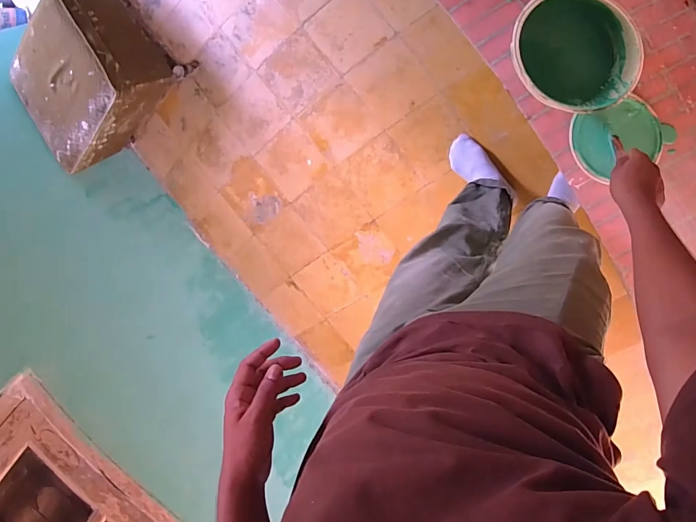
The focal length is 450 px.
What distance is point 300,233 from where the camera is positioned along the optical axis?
1489 millimetres

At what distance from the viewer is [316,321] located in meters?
1.630

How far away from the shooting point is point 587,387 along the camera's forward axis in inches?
15.65

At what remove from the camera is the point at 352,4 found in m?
1.091

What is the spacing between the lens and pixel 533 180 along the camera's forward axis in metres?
1.121

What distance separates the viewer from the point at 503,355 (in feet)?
1.347

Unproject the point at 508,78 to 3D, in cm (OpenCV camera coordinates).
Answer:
(26.7, -32.9, 69.5)

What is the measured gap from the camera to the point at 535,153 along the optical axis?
1.091 m

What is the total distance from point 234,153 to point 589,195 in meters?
1.123

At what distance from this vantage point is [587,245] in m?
0.612

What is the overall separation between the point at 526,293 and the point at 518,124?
28.47 inches

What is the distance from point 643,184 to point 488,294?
0.255m

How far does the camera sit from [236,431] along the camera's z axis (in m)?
0.399

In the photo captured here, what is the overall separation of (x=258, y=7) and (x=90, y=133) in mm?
630

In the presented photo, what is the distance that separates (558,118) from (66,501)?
1.418 m

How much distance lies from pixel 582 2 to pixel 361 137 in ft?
2.371

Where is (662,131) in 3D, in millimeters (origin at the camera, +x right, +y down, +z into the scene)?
(556, -260, 636)

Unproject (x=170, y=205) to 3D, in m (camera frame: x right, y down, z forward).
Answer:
(-0.673, -0.222, 1.578)
